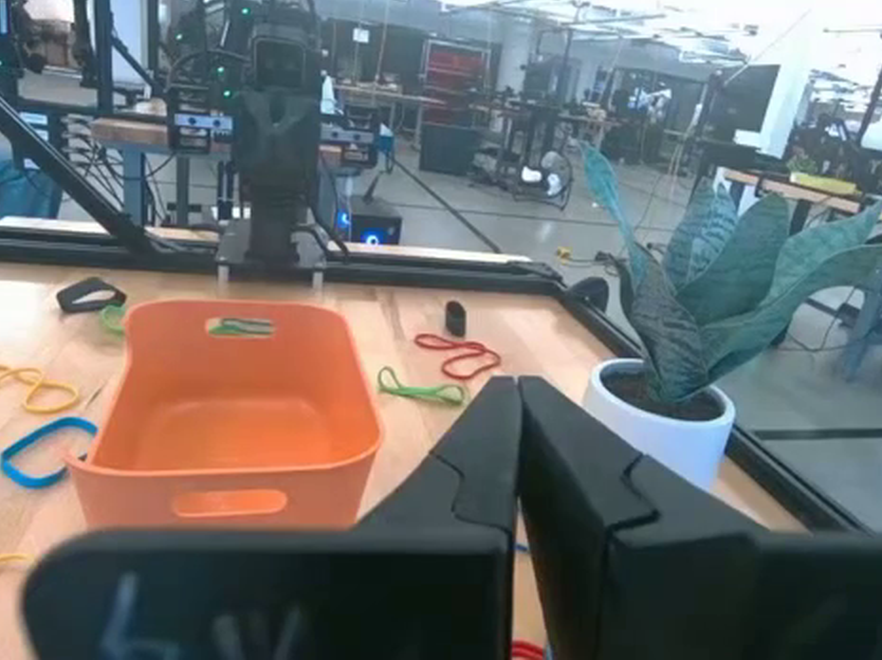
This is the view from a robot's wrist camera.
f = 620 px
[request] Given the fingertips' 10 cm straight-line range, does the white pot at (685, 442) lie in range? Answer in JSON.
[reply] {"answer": false}
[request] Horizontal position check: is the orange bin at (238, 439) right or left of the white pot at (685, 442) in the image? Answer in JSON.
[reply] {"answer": "left"}
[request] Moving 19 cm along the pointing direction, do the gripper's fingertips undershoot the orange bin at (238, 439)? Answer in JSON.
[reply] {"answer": true}
